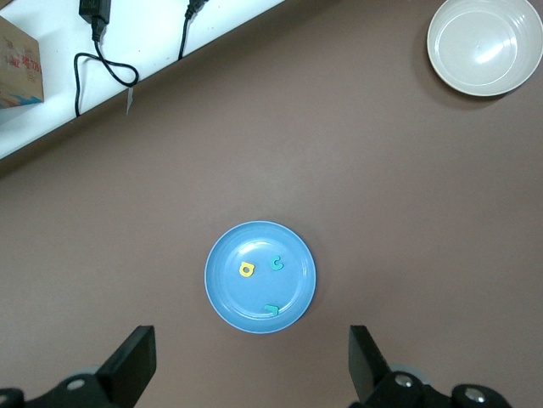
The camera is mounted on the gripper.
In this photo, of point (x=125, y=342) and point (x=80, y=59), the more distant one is point (x=80, y=59).
